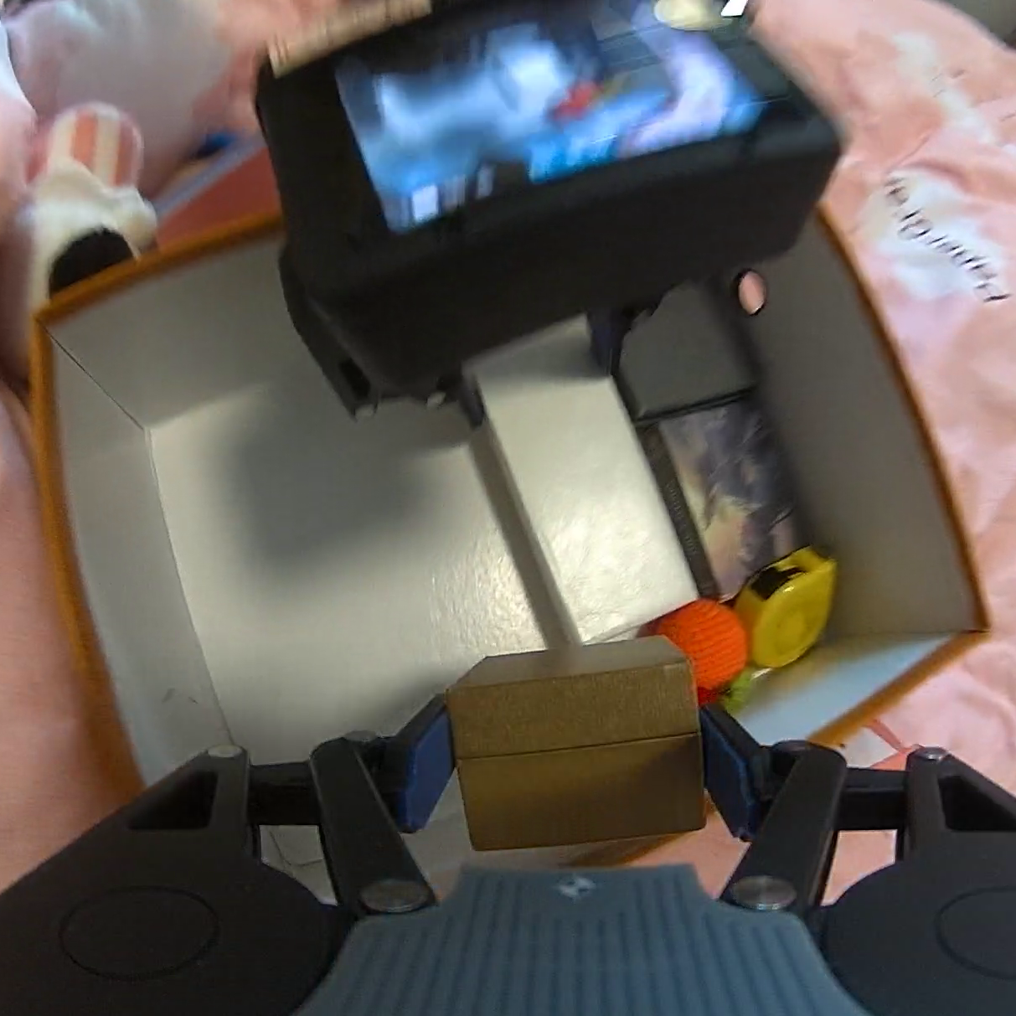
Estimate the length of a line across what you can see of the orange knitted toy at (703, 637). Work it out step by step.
Actual size ≈ 3.7 cm
Endpoints: (683, 607), (731, 679)
Size in the image = √((731 − 683)² + (679 − 607)²) = 87 px
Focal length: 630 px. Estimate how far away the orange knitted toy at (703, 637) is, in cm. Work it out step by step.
Distance from the camera = focal length × actual size ÷ size in the image = 630 × 3.7 ÷ 87 = 26.8 cm
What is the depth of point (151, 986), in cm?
3.6
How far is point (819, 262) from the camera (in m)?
0.226
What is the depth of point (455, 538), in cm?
26.5
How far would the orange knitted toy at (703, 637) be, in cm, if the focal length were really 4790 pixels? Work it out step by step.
Distance from the camera = focal length × actual size ÷ size in the image = 4790 × 3.7 ÷ 87 = 203.7 cm
